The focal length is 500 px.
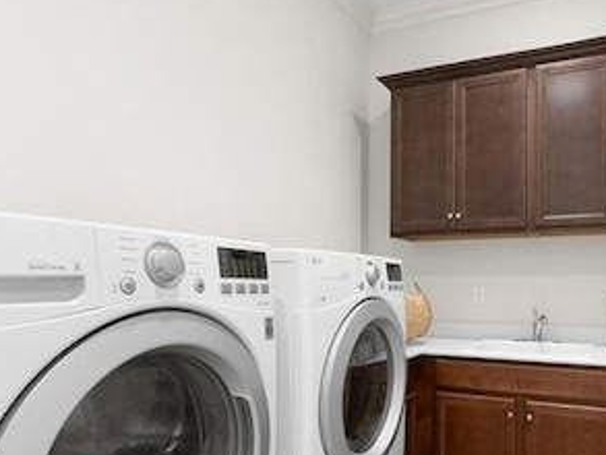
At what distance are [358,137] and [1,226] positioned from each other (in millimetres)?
2350

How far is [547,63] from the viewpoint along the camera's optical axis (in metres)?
2.18

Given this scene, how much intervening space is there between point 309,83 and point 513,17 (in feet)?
3.75

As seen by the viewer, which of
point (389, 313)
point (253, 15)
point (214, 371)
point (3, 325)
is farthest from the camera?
point (253, 15)

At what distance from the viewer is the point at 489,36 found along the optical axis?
263 cm

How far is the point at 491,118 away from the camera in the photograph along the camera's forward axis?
90.9 inches

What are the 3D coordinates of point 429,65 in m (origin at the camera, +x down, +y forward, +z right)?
(-0.91, 2.83, 0.75)

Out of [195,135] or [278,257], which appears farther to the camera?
[195,135]

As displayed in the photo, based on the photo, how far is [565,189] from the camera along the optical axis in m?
2.07

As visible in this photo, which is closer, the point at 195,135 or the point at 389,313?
the point at 389,313

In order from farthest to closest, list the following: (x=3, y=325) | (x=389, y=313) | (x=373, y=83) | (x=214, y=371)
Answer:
(x=373, y=83), (x=389, y=313), (x=214, y=371), (x=3, y=325)

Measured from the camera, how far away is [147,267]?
0.87 meters

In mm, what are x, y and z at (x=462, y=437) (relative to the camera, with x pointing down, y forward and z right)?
(927, 2004, 708)

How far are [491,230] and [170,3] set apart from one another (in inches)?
61.6

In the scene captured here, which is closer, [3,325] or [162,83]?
[3,325]

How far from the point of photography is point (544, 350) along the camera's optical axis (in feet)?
6.73

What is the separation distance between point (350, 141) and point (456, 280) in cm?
97

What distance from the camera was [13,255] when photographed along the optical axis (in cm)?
73

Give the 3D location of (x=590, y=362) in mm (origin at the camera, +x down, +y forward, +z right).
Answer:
(537, 1725, 1147)

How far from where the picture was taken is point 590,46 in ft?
6.71

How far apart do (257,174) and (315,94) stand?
2.03 feet

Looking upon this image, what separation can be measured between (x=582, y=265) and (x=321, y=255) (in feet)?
5.53

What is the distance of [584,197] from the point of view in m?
2.02
